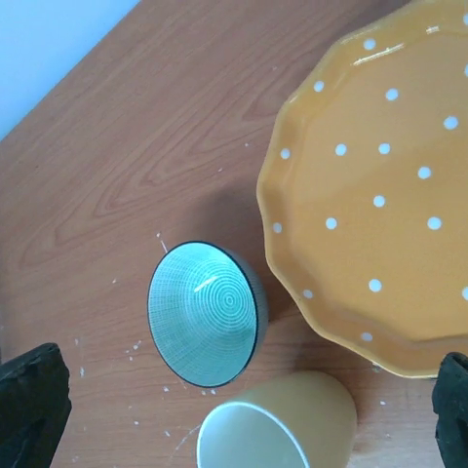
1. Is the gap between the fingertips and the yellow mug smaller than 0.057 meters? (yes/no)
No.
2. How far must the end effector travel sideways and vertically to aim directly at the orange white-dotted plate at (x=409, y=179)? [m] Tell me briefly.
Correction is 0.087 meters to the right and 0.001 meters up.
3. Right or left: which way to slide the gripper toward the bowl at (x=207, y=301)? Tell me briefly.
The answer is left.
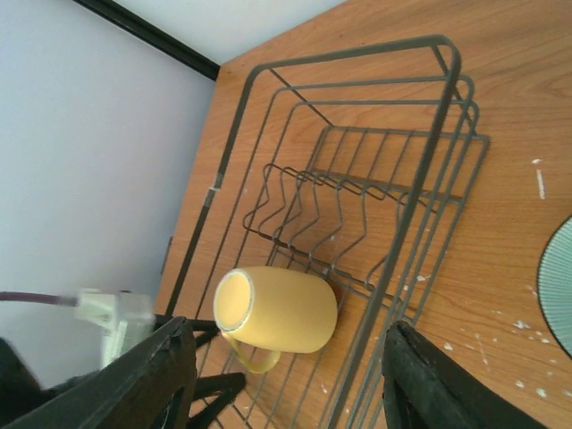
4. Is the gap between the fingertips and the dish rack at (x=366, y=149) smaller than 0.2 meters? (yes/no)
No.
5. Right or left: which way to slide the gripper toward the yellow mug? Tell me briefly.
The answer is left.
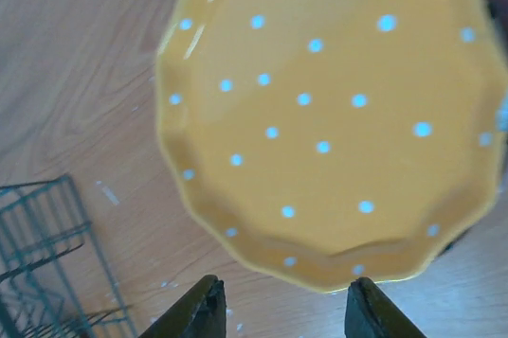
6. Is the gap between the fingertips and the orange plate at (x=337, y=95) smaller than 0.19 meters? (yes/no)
Yes.
